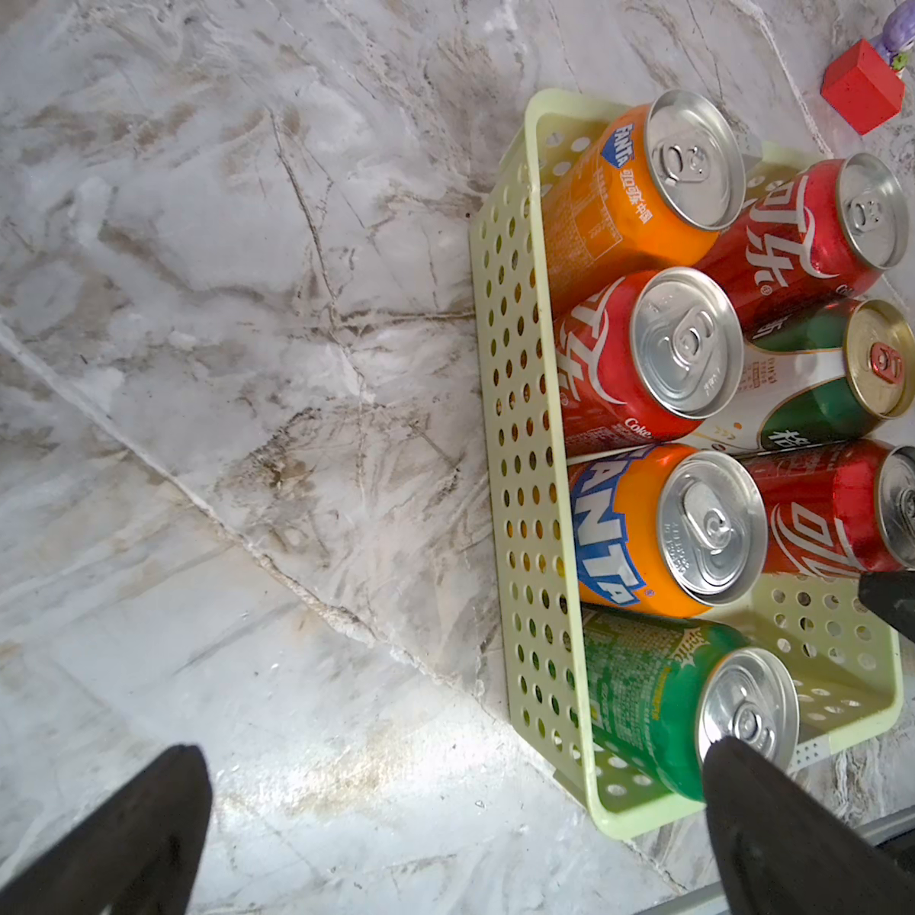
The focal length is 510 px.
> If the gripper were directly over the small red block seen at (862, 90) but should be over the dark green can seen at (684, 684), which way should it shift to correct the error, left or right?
Left
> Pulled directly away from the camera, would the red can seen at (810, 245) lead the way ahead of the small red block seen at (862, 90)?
No
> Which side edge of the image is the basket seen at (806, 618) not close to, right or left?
Left
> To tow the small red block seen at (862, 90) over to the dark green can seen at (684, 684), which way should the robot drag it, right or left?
Left
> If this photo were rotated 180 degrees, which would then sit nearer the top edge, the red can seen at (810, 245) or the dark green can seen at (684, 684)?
The dark green can
